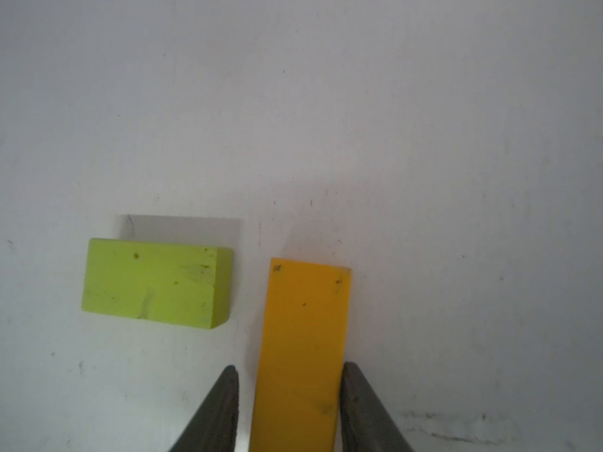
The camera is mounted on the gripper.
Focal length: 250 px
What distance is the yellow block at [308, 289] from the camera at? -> Its depth is about 3.4 inches.
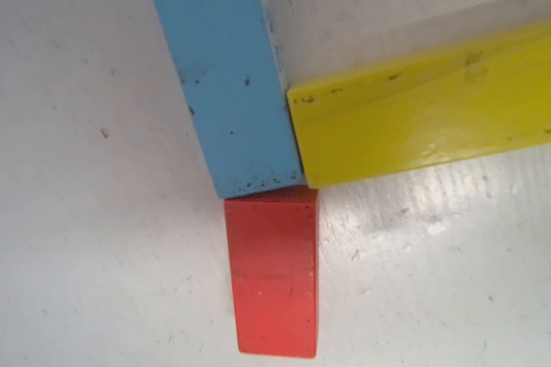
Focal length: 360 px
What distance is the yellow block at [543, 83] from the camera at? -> Its depth is about 3.6 inches.
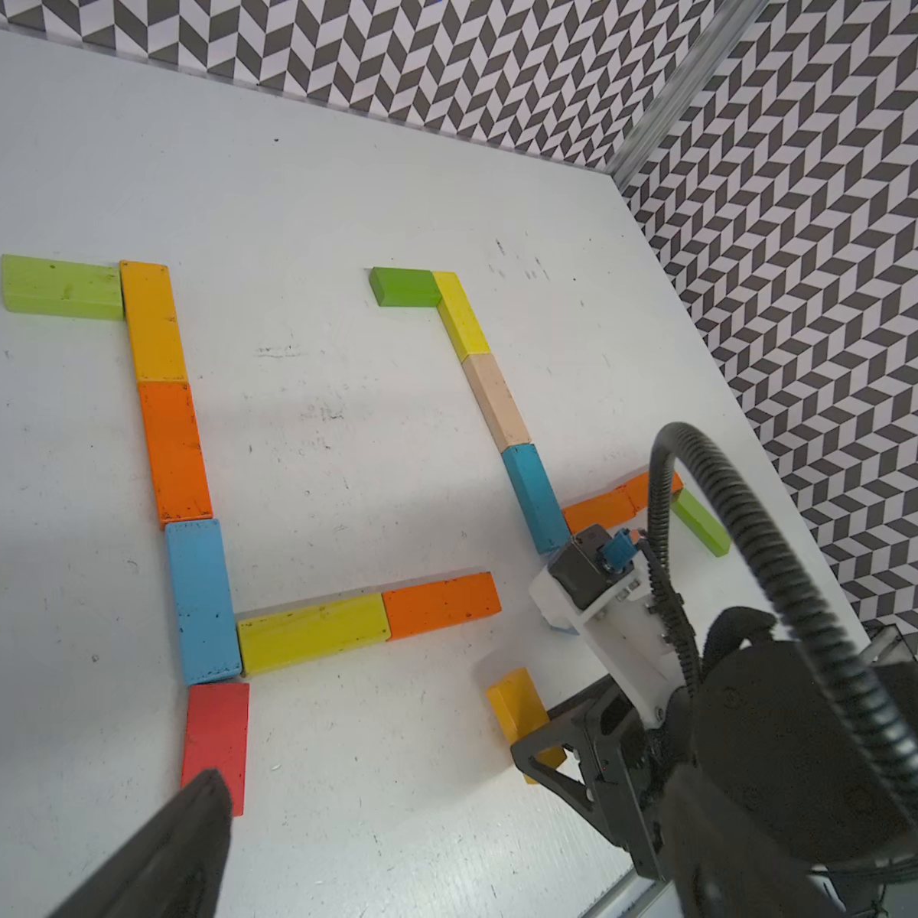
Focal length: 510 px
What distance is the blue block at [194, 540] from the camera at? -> Its depth is about 11.6 inches.
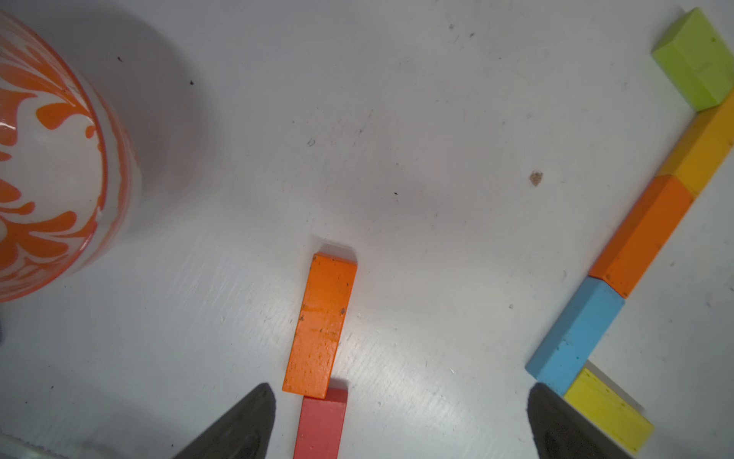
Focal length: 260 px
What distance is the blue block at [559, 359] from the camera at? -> Its depth is about 7.7 inches.
